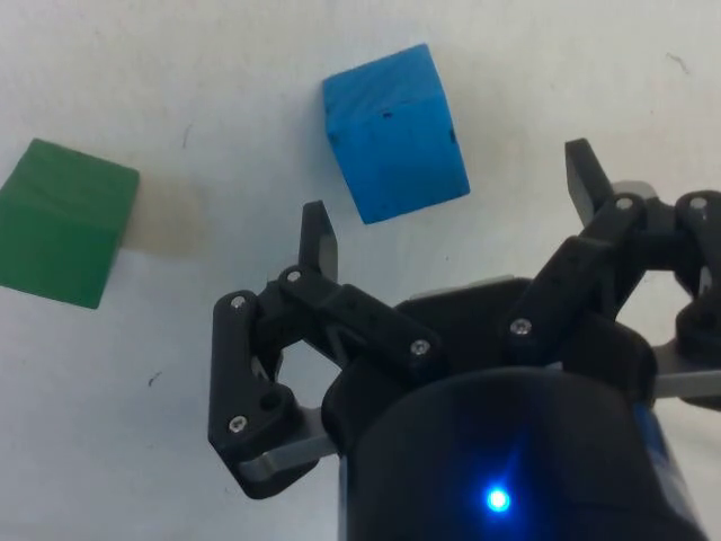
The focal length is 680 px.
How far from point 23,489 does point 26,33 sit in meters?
0.34

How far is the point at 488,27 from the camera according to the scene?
299 millimetres

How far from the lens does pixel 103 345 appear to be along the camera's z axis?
16.07 inches

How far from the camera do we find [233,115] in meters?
0.32

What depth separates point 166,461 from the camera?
482mm

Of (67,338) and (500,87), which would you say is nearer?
(500,87)

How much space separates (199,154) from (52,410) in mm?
219

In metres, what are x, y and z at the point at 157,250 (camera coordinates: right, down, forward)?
(-0.109, -0.017, 0.366)

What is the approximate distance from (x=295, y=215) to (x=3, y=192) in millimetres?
133

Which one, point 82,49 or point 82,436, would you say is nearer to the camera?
point 82,49

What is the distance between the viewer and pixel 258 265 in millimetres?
375

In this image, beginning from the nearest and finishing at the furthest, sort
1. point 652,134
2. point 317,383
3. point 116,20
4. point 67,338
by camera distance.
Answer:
point 116,20 < point 652,134 < point 67,338 < point 317,383

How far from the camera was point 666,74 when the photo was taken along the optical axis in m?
0.32

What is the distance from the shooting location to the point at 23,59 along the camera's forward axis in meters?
0.30

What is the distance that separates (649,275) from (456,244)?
4.57 inches

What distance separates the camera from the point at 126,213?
1.018 feet

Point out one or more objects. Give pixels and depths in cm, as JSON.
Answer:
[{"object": "blue cube", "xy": [394, 132], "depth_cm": 27.3}]

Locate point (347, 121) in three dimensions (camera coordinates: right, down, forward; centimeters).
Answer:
(-0.6, -6.4, 27.2)
